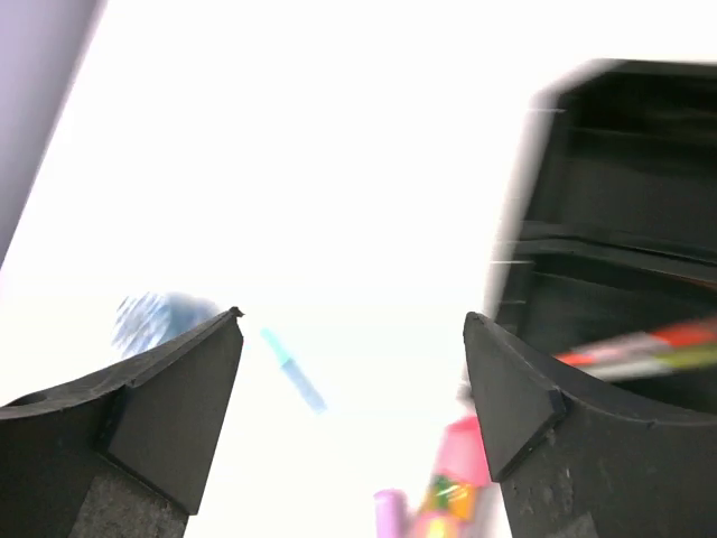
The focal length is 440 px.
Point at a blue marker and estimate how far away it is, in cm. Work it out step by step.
Pixel: (287, 363)
Opposite edges: (261, 329), (322, 411)
Size in the image = √((322 − 261)² + (411 − 329)²) = 102 px
True size ≈ 9.8 cm
Depth = focal length × true size ÷ size in the image = 440 × 9.8 ÷ 102 = 42.3 cm
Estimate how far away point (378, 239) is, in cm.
39.8
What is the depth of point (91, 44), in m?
0.603
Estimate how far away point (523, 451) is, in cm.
8.9
